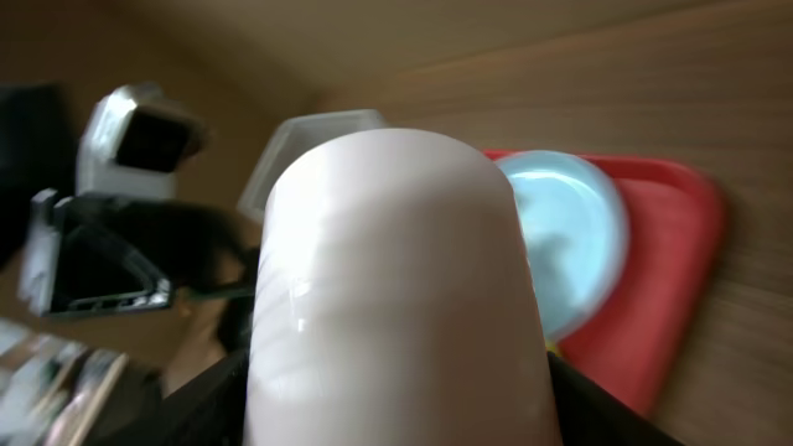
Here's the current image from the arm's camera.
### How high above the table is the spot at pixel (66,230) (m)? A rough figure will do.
Around 0.31 metres.

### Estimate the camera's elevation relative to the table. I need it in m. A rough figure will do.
Around 0.31 metres.

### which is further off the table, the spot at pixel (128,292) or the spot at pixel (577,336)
The spot at pixel (128,292).

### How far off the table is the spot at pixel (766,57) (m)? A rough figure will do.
Around 0.00 metres.

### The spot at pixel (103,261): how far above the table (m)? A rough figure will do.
Around 0.29 metres.

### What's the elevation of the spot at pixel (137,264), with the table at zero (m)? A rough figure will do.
Around 0.27 metres.

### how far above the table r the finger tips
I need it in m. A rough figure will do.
Around 0.24 metres.

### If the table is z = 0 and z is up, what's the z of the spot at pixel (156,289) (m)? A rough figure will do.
Around 0.26 metres.

